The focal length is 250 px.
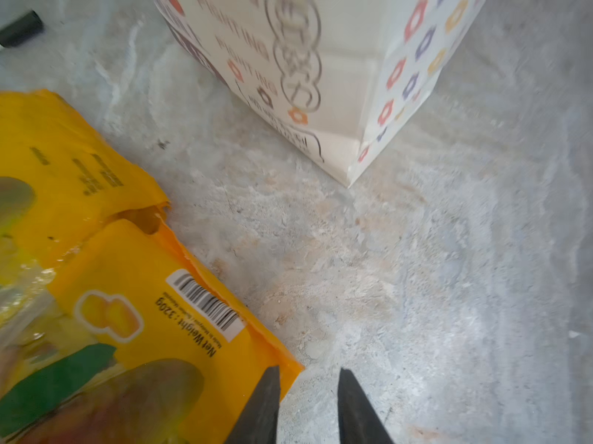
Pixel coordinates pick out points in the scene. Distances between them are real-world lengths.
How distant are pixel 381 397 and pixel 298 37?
20.3 cm

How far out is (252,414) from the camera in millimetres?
65

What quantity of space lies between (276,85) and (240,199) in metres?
0.092

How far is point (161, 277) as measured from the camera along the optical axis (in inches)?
5.54

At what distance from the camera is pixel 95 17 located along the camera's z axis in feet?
0.870

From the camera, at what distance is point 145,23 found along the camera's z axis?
25.8 centimetres

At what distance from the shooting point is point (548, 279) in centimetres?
17.4

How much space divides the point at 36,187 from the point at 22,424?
0.118 metres

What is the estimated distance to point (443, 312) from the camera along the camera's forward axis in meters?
0.175

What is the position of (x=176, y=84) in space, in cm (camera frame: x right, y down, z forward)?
(-10.8, -11.6, 23.9)

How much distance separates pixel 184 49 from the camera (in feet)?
0.809

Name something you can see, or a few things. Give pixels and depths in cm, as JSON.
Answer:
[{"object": "yellow packet", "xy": [125, 269], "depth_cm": 14.1}]

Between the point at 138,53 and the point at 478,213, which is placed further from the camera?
the point at 138,53

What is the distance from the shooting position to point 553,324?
167 mm

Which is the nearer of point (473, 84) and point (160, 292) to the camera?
point (160, 292)

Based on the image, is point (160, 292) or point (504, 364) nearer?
point (160, 292)

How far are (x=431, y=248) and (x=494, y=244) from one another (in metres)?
0.048

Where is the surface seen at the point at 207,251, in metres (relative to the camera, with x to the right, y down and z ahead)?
(-0.070, 0.023, 0.200)
